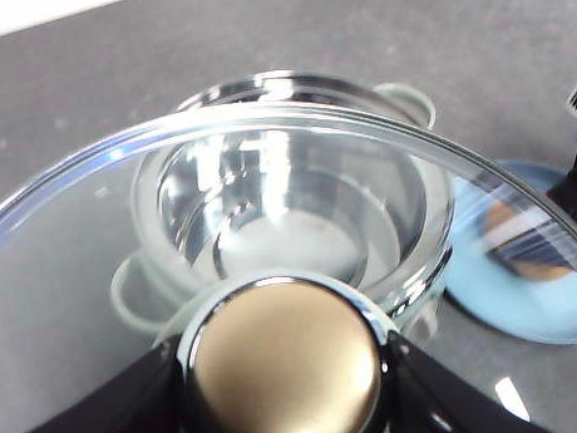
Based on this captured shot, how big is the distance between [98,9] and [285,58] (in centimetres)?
27.9

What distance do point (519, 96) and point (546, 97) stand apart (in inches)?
1.20

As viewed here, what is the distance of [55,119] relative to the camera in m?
0.659

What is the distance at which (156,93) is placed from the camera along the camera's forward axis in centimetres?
68.9

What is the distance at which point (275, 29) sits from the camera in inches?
30.26

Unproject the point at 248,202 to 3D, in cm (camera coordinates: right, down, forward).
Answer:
(-1.5, -0.5, 20.9)

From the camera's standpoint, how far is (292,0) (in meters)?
0.812

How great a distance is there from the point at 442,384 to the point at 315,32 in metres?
0.721

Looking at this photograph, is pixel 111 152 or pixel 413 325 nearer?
pixel 111 152

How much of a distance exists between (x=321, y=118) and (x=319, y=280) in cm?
8.2

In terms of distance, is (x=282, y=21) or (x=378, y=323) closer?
(x=378, y=323)

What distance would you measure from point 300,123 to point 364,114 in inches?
0.81

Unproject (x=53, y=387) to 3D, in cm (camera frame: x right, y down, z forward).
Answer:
(-19.2, 14.0, 46.2)

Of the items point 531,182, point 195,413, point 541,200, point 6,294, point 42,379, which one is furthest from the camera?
point 531,182

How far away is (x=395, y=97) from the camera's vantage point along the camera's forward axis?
0.498m

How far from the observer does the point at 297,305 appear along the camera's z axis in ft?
0.364

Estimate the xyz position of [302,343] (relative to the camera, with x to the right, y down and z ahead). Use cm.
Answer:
(0.3, 2.4, 10.7)

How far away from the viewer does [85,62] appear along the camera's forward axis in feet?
2.381

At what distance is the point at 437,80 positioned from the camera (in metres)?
0.706

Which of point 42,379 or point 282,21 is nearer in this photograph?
point 42,379

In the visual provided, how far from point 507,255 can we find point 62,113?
51.1 cm

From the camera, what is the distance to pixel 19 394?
46.1 centimetres

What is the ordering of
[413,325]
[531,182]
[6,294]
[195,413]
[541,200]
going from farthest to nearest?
[531,182] > [6,294] > [413,325] > [541,200] > [195,413]
